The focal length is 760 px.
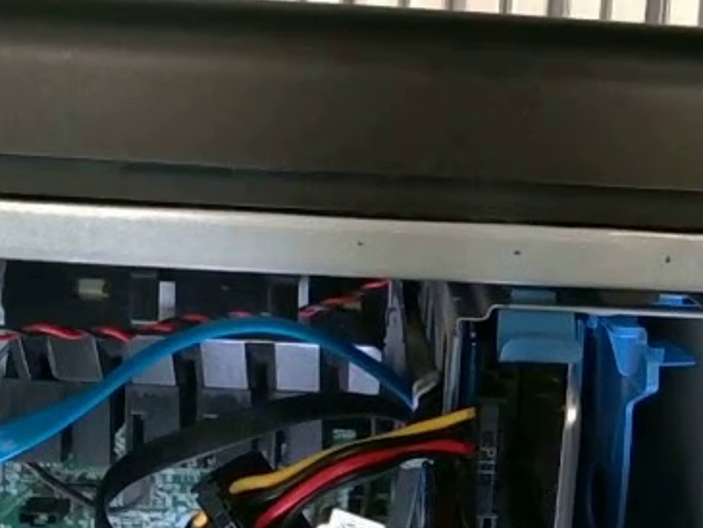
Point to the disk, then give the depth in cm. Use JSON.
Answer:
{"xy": [536, 448], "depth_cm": 15.9}

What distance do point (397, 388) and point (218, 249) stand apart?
0.084 metres

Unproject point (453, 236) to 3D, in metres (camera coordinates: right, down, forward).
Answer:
(0.018, -0.005, 0.135)

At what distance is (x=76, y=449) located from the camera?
0.752 feet

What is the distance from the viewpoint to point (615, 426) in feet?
0.602

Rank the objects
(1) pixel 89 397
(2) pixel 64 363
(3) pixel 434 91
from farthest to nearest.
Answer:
(2) pixel 64 363 > (1) pixel 89 397 > (3) pixel 434 91

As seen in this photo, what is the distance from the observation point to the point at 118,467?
0.177 metres

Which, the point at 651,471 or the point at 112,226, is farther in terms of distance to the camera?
the point at 651,471

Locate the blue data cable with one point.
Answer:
(79, 407)

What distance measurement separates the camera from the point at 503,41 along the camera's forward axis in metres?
0.130

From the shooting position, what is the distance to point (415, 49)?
130 mm

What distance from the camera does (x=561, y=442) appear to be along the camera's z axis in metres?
0.161

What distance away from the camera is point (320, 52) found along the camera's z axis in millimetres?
130

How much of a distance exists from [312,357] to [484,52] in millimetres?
108

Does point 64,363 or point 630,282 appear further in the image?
point 64,363

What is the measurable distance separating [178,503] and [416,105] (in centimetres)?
23.4

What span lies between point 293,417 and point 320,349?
3.0cm

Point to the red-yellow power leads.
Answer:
[355,448]

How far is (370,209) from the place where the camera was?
0.442ft

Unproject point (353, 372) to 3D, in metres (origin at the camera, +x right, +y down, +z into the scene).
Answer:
(0.001, 0.029, 0.211)
